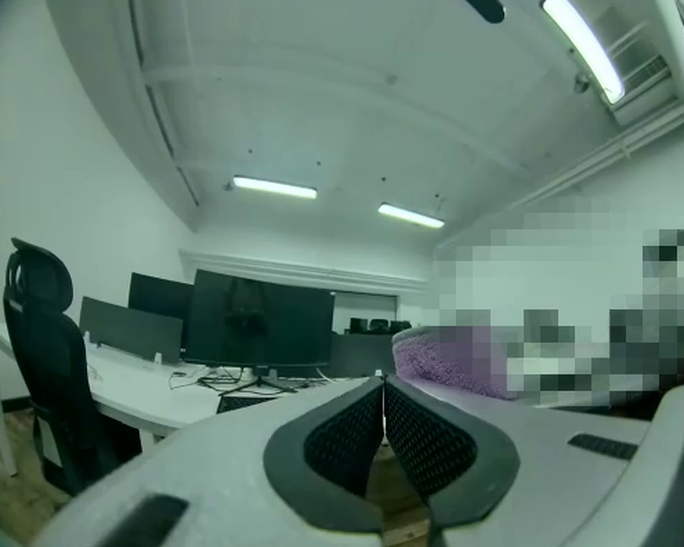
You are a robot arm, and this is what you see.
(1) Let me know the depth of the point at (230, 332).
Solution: approx. 79.8 centimeters
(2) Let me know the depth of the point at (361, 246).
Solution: approx. 426.7 centimeters
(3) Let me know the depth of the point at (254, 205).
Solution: approx. 410.8 centimeters
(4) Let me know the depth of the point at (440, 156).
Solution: approx. 257.1 centimeters
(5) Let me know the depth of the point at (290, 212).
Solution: approx. 420.3 centimeters
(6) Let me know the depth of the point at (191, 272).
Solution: approx. 361.5 centimeters
